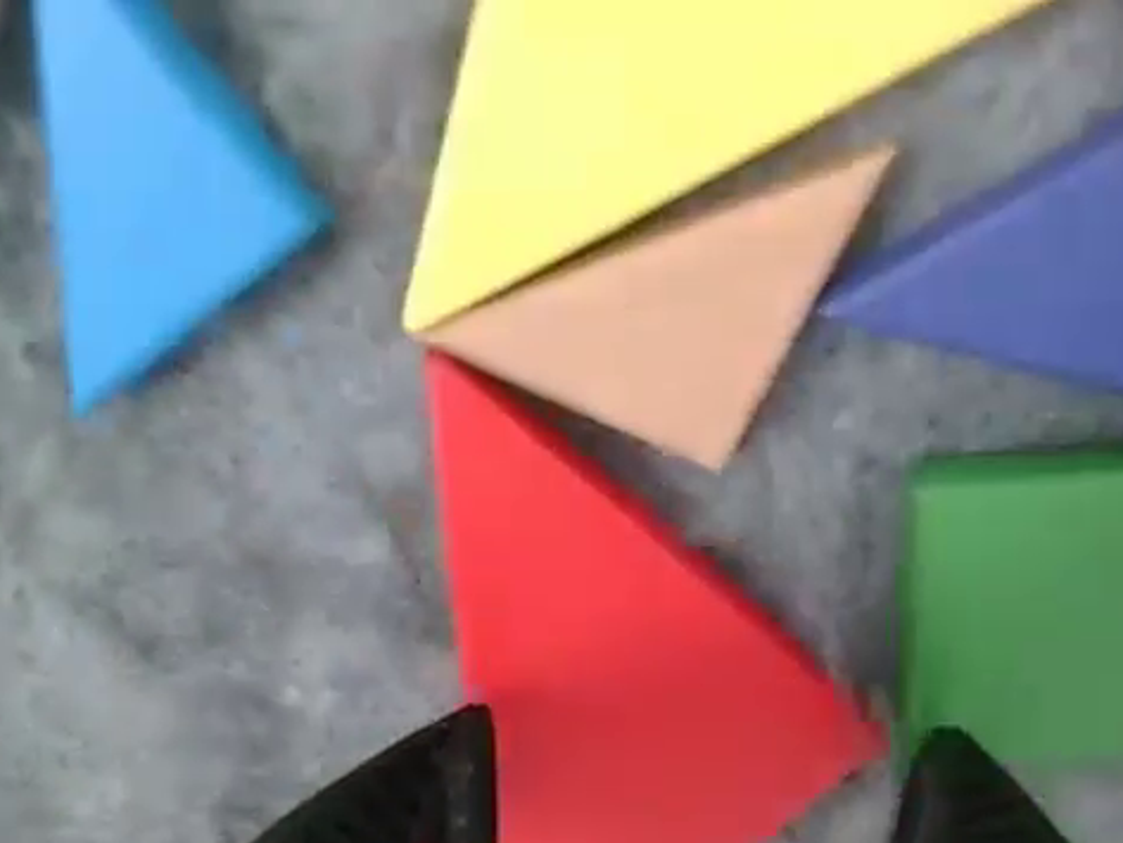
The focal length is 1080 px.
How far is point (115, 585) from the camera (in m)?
0.139
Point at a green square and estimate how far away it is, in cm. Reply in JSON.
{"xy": [1083, 604], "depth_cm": 13.2}
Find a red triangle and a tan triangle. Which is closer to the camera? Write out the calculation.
Red triangle: pixel (620, 711), depth: about 14.3 cm
Tan triangle: pixel (682, 321), depth: about 12.0 cm
Compare the depths: 12.0 < 14.3
Answer: tan triangle
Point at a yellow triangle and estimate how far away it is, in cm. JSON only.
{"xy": [668, 93], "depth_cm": 11.0}
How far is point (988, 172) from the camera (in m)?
0.117
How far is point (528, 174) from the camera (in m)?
0.114
